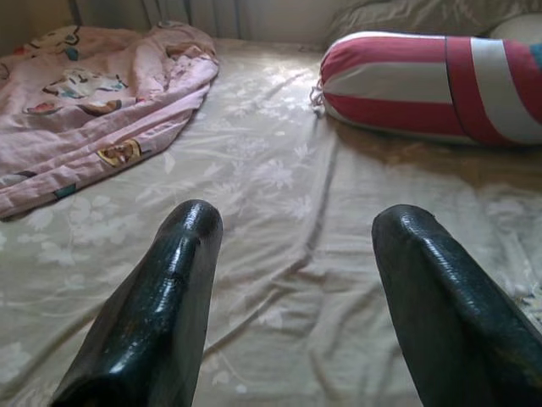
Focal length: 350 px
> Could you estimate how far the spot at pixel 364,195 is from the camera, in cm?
Around 58.6 centimetres.
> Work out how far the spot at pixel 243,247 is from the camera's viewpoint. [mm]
Maybe 479 millimetres.
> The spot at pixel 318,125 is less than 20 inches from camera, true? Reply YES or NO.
NO
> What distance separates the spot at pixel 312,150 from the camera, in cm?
It's about 69.7 centimetres away.
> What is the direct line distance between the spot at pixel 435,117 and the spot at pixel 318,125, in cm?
Around 24.9 centimetres, point to point.
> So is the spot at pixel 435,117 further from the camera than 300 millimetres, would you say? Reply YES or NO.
YES
